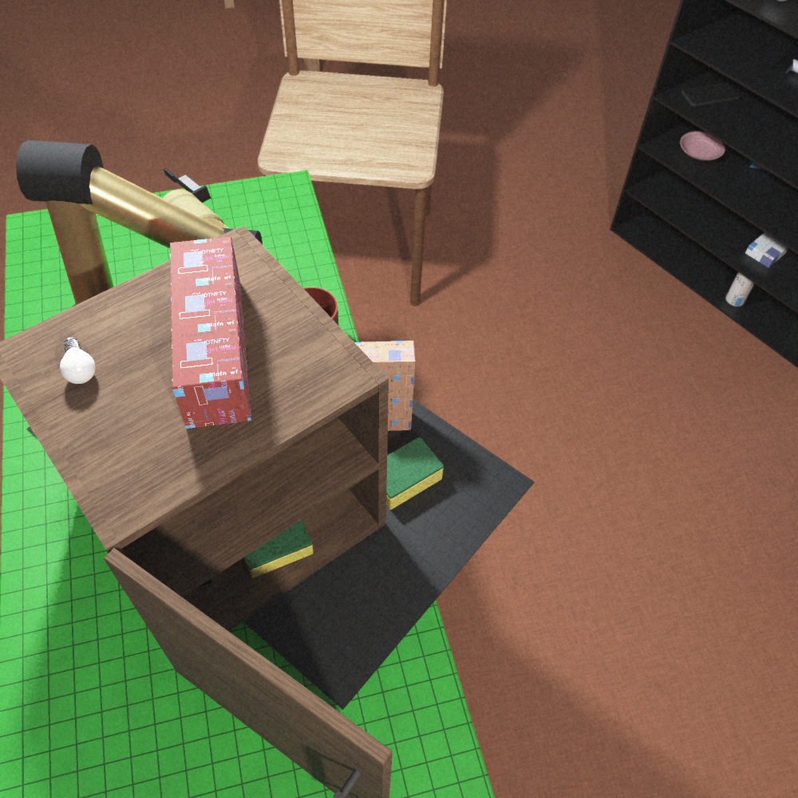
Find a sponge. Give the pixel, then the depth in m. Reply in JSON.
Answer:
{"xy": [411, 472], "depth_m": 1.230}

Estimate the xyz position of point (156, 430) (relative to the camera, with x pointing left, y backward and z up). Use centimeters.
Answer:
(26.0, -88.4, -3.4)

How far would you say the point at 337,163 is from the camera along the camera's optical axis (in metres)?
2.038

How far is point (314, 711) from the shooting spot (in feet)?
2.365

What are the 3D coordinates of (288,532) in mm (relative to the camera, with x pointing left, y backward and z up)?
(155, -1160, -187)

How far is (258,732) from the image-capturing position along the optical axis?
40.78 inches

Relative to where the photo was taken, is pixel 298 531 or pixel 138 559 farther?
pixel 298 531

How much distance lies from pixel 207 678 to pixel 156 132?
2.303 metres

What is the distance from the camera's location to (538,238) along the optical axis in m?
2.557

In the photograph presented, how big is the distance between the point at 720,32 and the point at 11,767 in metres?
2.171

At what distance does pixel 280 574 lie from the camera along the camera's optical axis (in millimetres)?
1161

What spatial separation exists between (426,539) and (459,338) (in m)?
1.177

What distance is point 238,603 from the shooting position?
1135 mm

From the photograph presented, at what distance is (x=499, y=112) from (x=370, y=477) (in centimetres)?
215.0

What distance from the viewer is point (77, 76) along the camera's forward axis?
9.797 ft

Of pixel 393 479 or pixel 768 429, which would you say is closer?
pixel 393 479

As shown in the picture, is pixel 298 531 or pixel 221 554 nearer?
pixel 221 554

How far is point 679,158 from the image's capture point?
2.291 m
